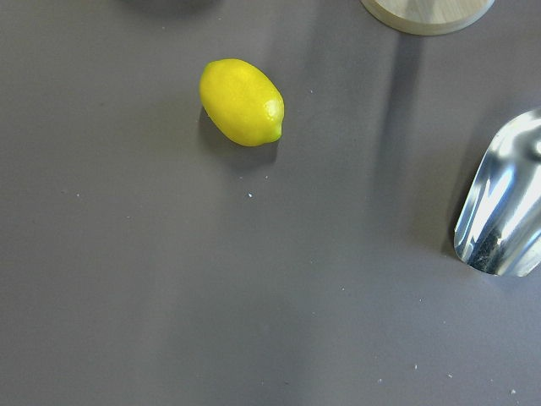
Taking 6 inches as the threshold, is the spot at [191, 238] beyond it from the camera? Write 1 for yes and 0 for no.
1
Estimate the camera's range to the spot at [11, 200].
15.1 inches
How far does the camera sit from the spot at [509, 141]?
13.0 inches
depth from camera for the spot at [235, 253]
14.2 inches
